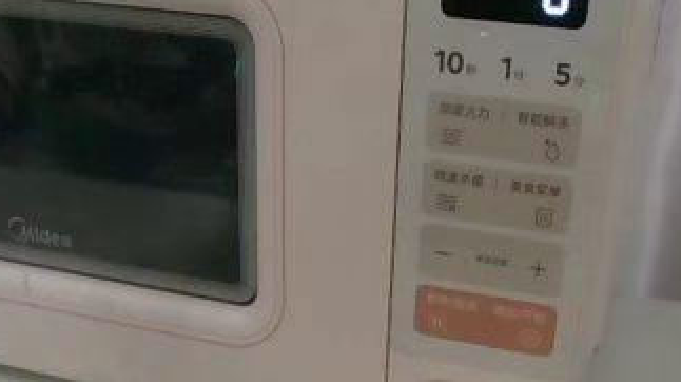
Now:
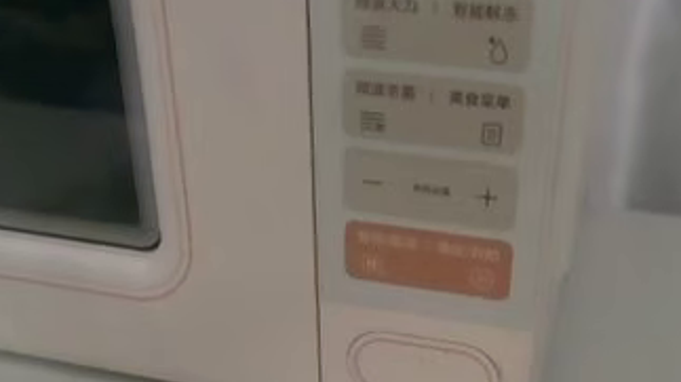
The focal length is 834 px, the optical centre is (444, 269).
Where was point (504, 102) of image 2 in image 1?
[556, 191]
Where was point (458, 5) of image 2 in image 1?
[522, 114]
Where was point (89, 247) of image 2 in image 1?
[194, 301]
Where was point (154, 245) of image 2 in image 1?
[251, 300]
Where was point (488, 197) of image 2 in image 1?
[538, 268]
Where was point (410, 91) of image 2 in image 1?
[478, 180]
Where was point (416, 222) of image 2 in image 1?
[477, 287]
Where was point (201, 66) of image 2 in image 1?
[308, 153]
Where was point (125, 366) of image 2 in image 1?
out of view
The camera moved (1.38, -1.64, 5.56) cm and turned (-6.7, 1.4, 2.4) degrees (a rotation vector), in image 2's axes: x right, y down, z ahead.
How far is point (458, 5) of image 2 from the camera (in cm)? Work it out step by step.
In image 1: (522, 114)
Lens distortion: small
With the camera's turn undone = (522, 114) rotated by (6.7, -1.4, -2.4) degrees = (495, 8)
Disparity in x = 495 − 458 = 37 px
Pixels from centre = 495 − 444 = 51 px
Depth = (focal length × move right − pixels from centre × move ahead) / disparity = (834 × 1.38 − 51 × 5.56) / 37 = (1150.92 − 283.56) / 37 = 867.36 / 37 = 23.4 cm
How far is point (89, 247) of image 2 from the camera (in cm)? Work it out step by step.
In image 1: (194, 301)
Lens distortion: small
With the camera's turn undone = (194, 301) rotated by (6.7, -1.4, -2.4) degrees = (171, 214)
Disparity in x = 171 − 89 = 82 px
Pixels from centre = 171 − 444 = -273 px
Depth = (focal length × move right − pixels from centre × move ahead) / disparity = (834 × 1.38 − (-273) × 5.56) / 82 = (1150.92 − (-1517.88)) / 82 = 2668.8 / 82 = 32.5 cm
